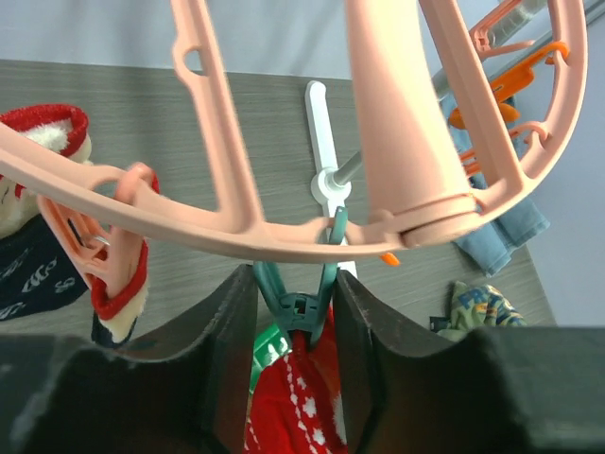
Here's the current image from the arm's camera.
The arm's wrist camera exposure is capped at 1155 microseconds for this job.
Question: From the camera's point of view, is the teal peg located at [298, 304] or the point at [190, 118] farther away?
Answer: point at [190, 118]

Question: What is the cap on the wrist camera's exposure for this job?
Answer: The exposure is capped at 1155 microseconds.

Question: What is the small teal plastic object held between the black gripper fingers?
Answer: It is a clothes peg.

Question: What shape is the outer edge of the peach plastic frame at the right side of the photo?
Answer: It is curved, like an arc.

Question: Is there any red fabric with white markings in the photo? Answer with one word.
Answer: Yes

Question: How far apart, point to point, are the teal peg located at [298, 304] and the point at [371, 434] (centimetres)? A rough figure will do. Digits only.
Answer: 8

